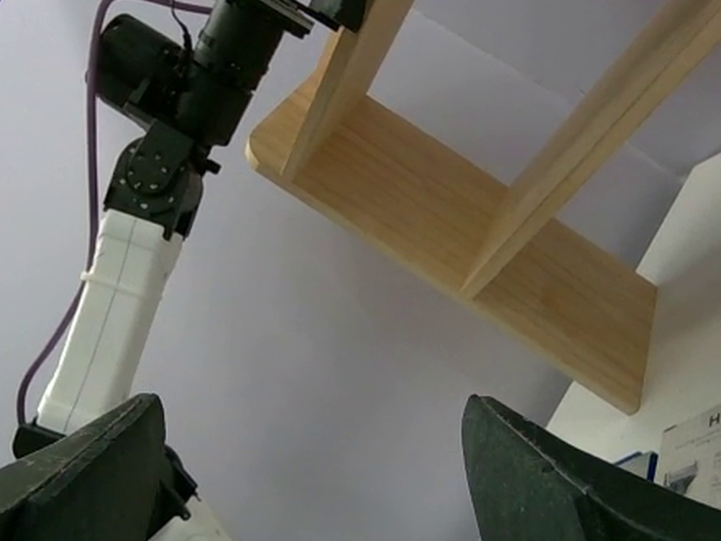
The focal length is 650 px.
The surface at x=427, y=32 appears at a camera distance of 956 mm.
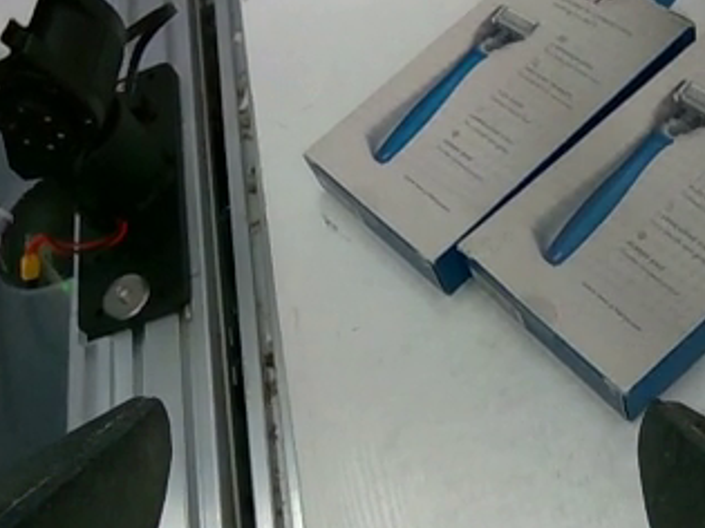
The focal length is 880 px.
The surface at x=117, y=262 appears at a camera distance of 532 mm.
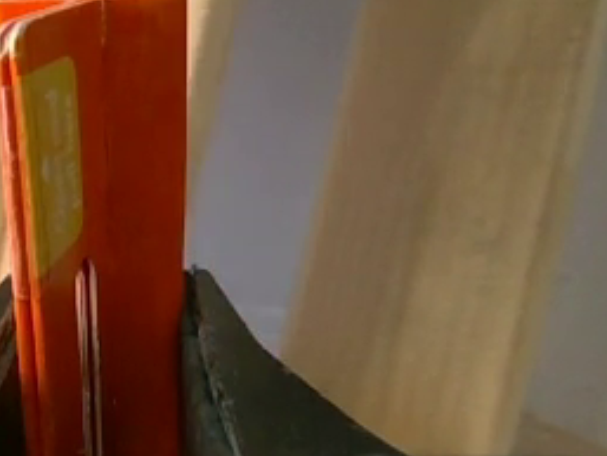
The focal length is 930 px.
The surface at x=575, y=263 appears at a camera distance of 744 mm.
